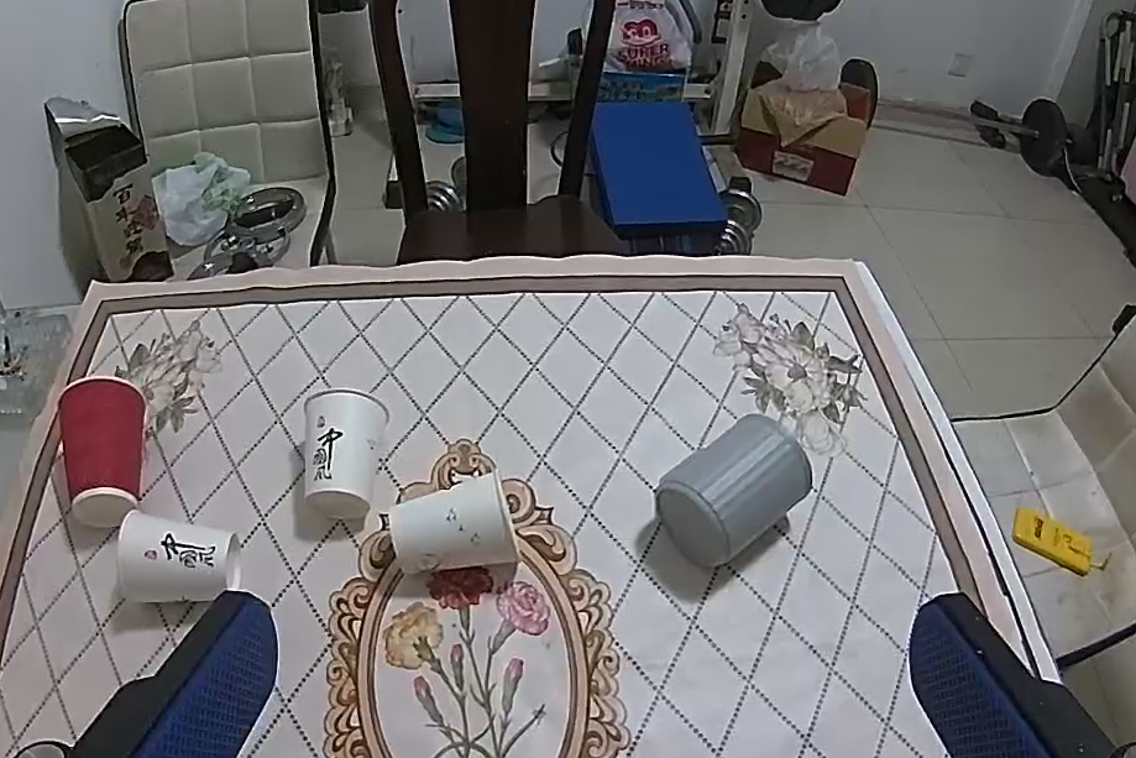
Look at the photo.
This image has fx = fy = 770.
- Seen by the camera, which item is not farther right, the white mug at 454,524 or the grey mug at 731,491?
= the white mug
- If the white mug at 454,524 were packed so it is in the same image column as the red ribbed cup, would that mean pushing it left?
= yes
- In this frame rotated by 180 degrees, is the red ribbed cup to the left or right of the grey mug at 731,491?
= right
